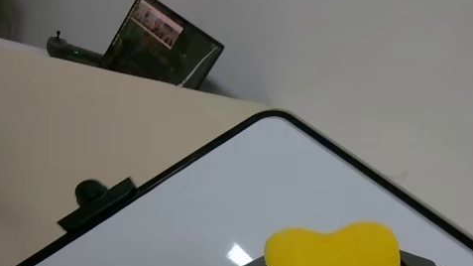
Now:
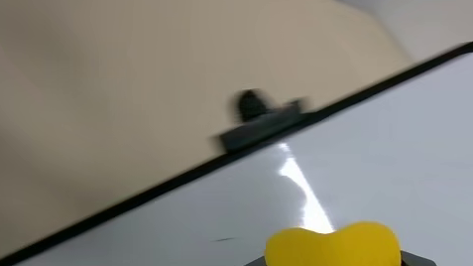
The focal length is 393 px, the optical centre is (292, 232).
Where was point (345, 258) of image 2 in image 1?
moved
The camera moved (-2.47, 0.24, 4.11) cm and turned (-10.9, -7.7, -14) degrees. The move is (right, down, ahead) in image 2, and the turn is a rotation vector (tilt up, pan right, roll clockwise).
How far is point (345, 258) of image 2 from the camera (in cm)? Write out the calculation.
Same point in image 1: it moved, so can't triangulate
Depth ~ 8.9 cm
